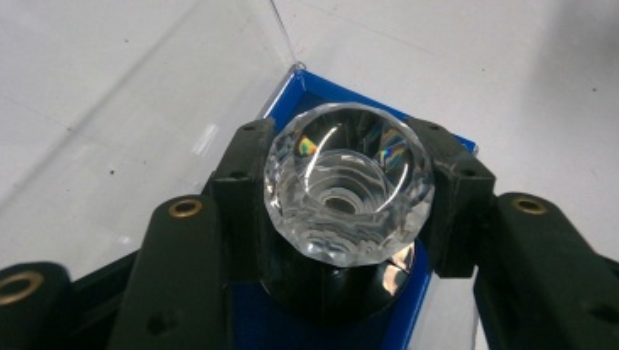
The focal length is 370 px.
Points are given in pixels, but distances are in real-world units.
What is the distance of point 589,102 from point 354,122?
0.17m

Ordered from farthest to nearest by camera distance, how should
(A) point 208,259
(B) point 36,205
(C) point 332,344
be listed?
(B) point 36,205
(C) point 332,344
(A) point 208,259

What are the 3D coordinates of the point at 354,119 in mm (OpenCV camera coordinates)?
(10, -13, 85)

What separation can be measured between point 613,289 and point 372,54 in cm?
15.6

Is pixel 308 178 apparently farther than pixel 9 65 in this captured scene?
No

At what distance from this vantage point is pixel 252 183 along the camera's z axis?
3.04 inches

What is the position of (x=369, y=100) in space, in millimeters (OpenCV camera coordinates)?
(26, -32, 156)

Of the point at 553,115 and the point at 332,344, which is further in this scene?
the point at 553,115

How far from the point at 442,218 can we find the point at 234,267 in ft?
0.16

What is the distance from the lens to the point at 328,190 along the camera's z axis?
8.0cm

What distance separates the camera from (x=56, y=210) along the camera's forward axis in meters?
0.15

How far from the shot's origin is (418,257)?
0.13 meters

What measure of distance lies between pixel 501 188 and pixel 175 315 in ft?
0.49

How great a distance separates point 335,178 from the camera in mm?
80

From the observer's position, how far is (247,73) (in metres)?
0.18

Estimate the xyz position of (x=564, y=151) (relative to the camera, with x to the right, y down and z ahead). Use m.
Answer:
(0.120, -0.011, 0.168)

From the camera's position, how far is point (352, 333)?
11.7 centimetres

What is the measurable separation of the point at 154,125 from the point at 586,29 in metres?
0.24

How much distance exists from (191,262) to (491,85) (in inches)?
6.90

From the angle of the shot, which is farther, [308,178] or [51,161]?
[51,161]

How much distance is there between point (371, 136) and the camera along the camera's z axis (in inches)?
3.30

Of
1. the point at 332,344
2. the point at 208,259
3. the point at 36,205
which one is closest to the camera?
the point at 208,259

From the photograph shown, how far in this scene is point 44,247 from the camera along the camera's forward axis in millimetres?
139
